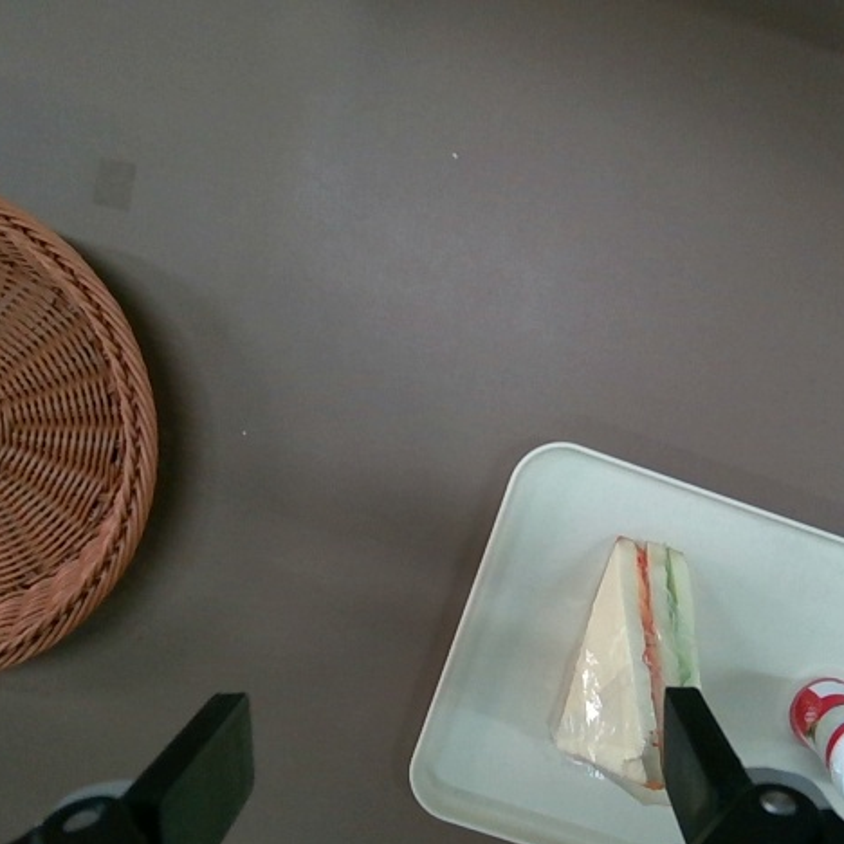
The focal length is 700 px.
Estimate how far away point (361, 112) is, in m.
0.438
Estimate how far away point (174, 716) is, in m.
0.466
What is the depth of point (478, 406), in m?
0.453
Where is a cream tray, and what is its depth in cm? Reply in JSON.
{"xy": [788, 577], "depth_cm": 46.1}
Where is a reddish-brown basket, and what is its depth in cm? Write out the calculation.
Location: (13, 489)
Endpoints: (40, 224), (40, 651)
Size in pixels = 651 - 224 = 427 px
Real size ≈ 24.3 cm
Depth = focal length * real size / size in pixels = 700 * 24.3 / 427 = 39.8 cm
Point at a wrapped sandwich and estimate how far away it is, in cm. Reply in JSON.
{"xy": [635, 659], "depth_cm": 39.6}
